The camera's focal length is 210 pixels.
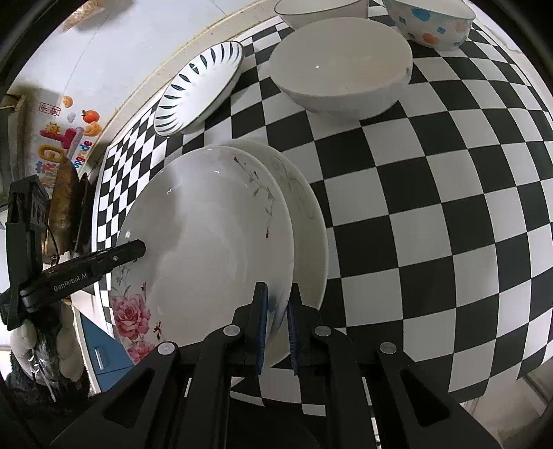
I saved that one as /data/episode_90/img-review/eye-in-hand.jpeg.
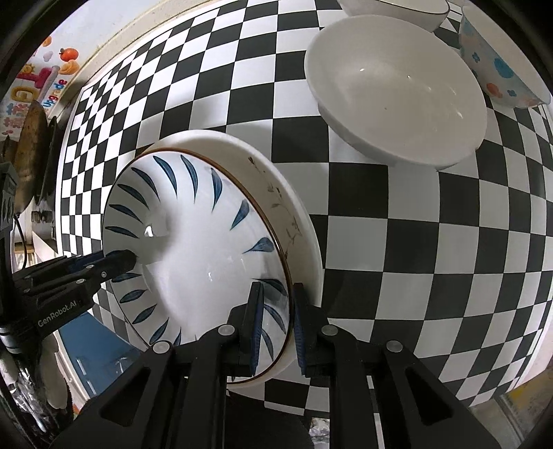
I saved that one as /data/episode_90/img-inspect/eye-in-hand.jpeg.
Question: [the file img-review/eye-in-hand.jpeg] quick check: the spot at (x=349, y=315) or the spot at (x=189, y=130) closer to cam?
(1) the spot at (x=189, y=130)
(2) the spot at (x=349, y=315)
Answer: 2

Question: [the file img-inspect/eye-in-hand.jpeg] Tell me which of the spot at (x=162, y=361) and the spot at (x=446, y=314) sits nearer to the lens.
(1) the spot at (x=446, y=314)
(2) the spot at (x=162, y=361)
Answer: 2

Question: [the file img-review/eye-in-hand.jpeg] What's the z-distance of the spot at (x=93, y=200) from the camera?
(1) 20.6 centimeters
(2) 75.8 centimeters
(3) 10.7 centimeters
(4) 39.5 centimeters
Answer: 4

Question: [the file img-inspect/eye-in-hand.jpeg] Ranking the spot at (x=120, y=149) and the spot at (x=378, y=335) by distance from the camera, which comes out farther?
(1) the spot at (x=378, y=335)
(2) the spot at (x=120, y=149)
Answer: 2

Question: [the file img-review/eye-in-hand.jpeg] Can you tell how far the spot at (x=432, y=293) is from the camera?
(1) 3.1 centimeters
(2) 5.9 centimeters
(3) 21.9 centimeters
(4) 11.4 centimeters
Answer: 4

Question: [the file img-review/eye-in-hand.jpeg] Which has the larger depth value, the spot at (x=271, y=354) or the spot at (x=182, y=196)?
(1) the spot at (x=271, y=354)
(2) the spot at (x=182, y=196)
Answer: 2

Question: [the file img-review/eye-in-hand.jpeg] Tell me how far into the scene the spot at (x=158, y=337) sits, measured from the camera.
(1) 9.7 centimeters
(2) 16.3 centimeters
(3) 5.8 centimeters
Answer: 2

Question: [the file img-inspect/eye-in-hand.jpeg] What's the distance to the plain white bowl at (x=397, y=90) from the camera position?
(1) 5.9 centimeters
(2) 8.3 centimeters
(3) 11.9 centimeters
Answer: 3

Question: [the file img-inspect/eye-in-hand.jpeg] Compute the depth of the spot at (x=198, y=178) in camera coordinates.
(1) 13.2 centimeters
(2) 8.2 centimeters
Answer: 1

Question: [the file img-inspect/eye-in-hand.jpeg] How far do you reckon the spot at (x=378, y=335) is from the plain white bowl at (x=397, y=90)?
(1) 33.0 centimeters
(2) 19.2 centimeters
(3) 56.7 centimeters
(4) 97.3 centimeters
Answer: 2

